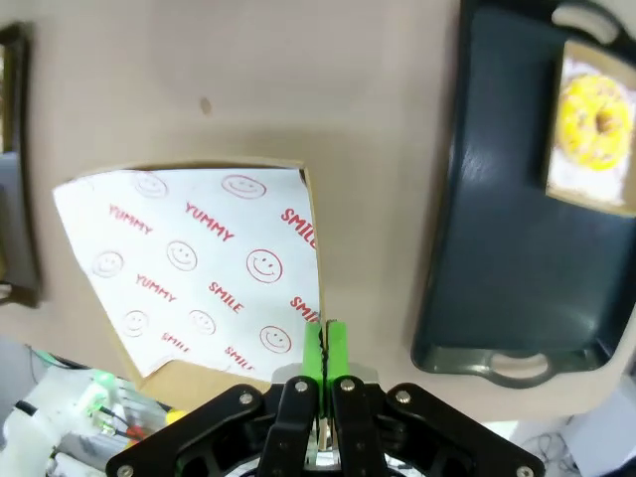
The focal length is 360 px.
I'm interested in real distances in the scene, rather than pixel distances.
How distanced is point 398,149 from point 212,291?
0.720ft

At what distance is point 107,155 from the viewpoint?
33.1 cm

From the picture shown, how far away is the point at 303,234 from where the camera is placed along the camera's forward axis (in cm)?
13.1

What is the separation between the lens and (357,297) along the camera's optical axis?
0.360 m

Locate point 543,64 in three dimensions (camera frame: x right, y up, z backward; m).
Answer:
(0.209, 0.173, -0.266)

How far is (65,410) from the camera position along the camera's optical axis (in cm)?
52.8

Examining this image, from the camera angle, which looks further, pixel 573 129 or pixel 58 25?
pixel 58 25

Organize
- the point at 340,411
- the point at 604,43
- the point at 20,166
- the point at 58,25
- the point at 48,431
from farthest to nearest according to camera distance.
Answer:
the point at 48,431 > the point at 20,166 > the point at 58,25 > the point at 604,43 > the point at 340,411

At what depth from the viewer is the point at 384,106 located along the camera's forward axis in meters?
0.293

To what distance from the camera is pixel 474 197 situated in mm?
315

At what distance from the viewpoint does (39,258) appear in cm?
38.7

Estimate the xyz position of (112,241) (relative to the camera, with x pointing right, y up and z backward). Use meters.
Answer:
(-0.090, 0.002, -0.137)

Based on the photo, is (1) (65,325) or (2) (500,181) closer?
(2) (500,181)

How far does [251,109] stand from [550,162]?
0.274 meters

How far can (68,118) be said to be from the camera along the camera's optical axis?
319mm

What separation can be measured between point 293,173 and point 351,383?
0.231 feet

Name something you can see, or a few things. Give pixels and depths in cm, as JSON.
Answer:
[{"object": "box", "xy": [200, 269], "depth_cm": 14.2}]

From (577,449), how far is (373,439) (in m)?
2.145
